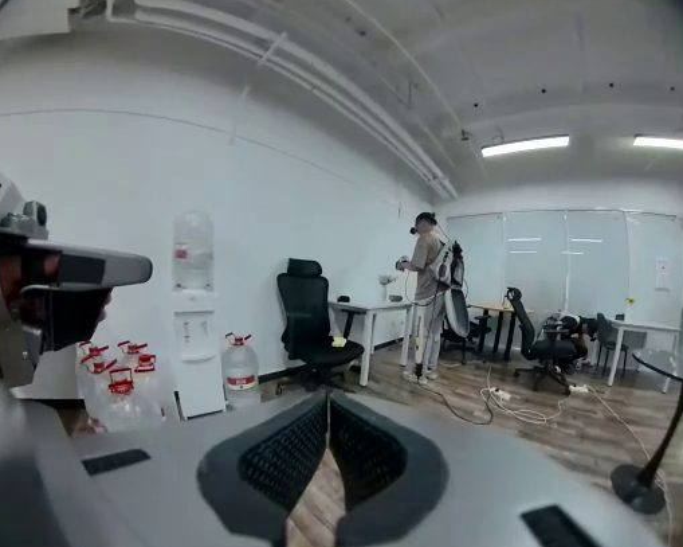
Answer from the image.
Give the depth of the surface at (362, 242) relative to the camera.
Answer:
I'd estimate 2418mm.
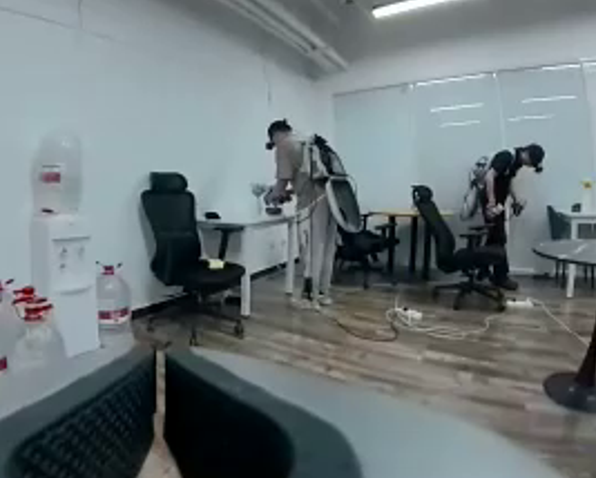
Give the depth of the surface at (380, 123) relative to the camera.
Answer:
I'd estimate 4502mm.
